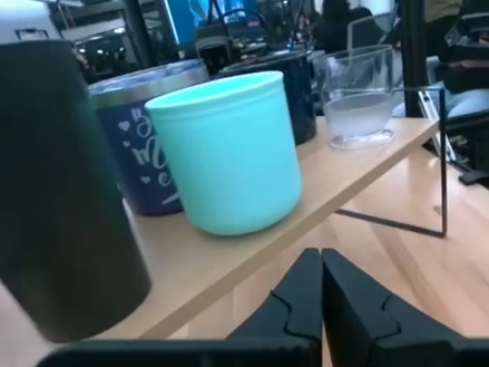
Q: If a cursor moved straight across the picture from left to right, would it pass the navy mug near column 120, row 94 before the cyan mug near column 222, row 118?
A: yes
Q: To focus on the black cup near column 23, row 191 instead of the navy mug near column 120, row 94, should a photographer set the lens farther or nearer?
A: nearer
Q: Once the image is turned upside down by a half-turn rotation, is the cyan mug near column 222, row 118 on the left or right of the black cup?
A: left
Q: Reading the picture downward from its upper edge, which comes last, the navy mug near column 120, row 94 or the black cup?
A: the black cup
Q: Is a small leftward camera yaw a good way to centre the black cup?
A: yes
